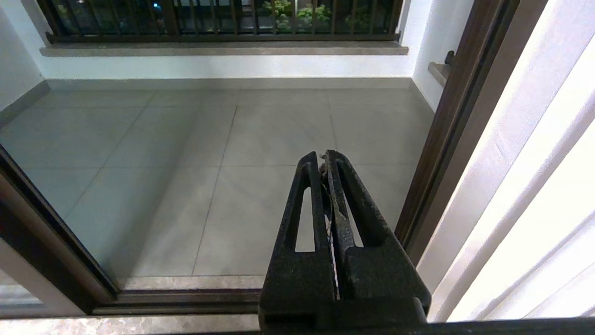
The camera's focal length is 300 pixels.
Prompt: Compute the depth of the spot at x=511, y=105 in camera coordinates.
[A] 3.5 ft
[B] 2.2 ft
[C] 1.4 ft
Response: C

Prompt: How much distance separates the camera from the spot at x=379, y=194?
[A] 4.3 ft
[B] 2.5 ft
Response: A

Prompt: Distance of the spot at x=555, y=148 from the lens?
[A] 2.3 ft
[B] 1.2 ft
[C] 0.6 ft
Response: B

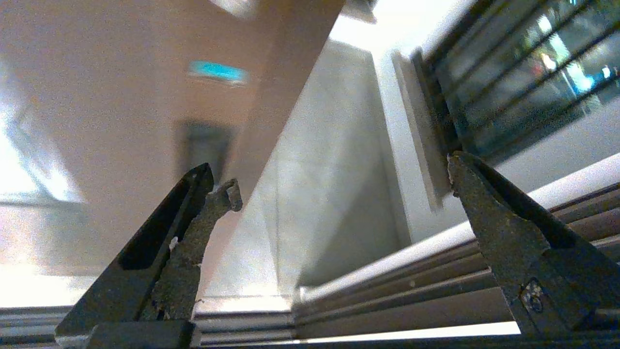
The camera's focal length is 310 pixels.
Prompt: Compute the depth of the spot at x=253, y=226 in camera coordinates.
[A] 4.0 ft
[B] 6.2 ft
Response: A

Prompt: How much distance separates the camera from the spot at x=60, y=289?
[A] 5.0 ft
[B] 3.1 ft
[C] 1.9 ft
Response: B

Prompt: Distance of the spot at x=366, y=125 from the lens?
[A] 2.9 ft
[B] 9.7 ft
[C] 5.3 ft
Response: C

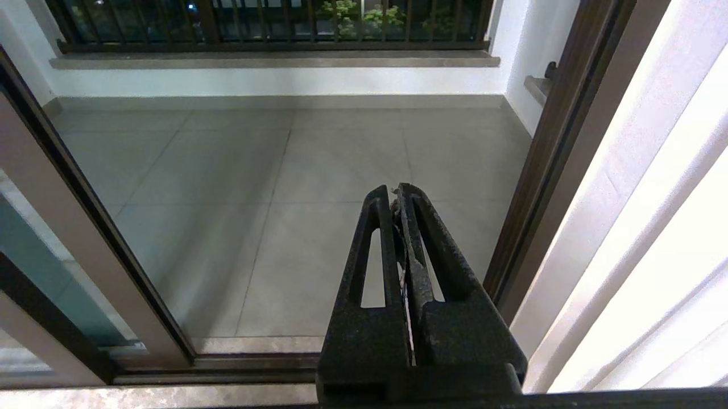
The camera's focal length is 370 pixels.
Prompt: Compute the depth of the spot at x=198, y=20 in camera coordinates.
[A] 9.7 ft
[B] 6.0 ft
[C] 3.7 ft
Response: B

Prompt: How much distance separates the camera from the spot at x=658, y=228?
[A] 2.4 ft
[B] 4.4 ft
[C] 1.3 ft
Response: C

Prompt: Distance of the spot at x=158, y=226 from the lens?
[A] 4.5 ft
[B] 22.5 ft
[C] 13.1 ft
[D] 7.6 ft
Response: A

